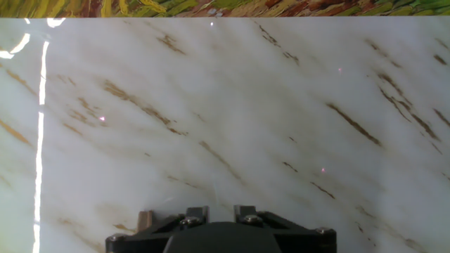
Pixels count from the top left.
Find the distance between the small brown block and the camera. 399 mm
